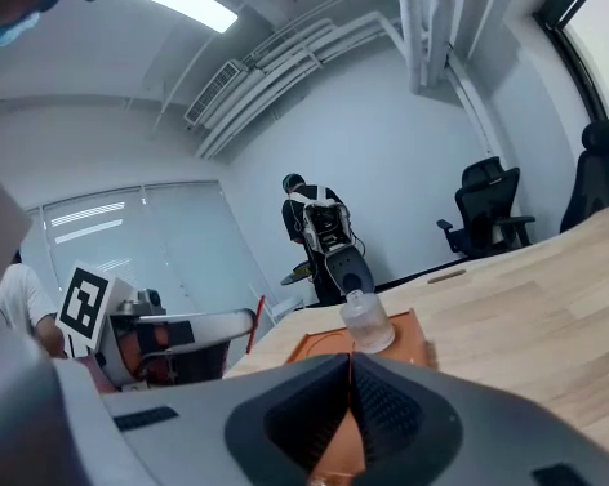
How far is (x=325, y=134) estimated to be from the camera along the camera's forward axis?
6.909ft

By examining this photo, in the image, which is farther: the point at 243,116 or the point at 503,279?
the point at 243,116

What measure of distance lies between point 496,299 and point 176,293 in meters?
2.366

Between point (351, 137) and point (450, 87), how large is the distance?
1204 millimetres

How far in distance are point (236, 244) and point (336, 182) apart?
152.1cm

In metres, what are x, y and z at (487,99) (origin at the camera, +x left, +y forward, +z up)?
(-1.412, 0.968, 1.256)

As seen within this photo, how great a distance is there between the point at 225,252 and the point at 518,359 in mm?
2672

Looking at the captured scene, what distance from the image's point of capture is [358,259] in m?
1.466

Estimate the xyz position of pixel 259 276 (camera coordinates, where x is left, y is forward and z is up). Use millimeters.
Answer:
(625, 2719, -458)

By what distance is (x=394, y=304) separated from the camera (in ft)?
1.603

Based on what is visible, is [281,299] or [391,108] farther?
[281,299]

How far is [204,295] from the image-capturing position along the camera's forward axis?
2066mm

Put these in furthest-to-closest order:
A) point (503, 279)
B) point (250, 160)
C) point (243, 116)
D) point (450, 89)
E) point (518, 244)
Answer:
point (250, 160) > point (243, 116) > point (450, 89) > point (518, 244) > point (503, 279)

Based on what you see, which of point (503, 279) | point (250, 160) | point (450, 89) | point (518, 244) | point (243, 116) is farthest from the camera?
point (250, 160)

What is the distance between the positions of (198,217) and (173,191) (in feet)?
1.415

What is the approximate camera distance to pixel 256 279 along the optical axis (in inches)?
104.43

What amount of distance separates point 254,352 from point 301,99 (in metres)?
2.658

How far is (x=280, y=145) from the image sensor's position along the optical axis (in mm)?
2409

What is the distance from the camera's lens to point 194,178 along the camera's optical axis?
96.63 inches

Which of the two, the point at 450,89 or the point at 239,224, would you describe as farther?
the point at 239,224

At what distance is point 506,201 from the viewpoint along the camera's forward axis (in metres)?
0.856

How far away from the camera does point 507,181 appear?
783 mm

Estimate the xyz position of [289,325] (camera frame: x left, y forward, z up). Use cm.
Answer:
(6.7, 74.7, -32.6)
